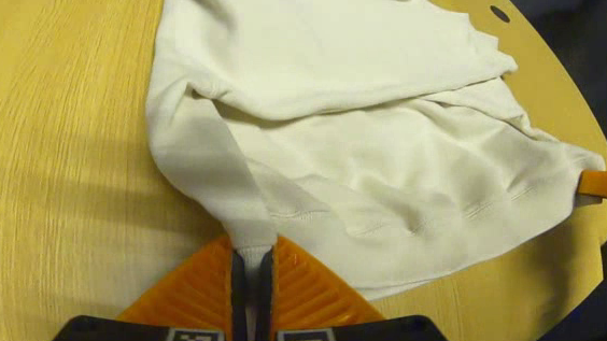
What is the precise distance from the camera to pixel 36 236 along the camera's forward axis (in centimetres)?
23.2

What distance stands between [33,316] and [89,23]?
1.277 ft

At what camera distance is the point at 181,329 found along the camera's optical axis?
81 mm

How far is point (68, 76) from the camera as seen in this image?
0.296 m

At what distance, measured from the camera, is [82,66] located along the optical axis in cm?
30.7

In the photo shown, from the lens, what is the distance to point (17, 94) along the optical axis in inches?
10.64

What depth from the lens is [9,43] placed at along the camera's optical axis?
0.925ft

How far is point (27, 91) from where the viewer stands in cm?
27.5

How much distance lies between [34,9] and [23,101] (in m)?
0.180

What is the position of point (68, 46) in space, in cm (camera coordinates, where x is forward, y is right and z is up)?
(31.1, -27.7, 15.3)

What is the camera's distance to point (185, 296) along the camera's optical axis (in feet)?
0.351

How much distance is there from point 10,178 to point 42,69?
0.495 feet

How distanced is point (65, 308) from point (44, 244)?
0.220 ft

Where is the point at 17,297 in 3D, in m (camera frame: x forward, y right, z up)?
(0.209, -0.239, -0.151)

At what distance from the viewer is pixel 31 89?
0.277m

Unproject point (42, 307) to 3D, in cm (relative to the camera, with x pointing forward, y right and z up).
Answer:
(21.6, -21.4, -15.5)

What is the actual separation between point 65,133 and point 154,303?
26.4cm
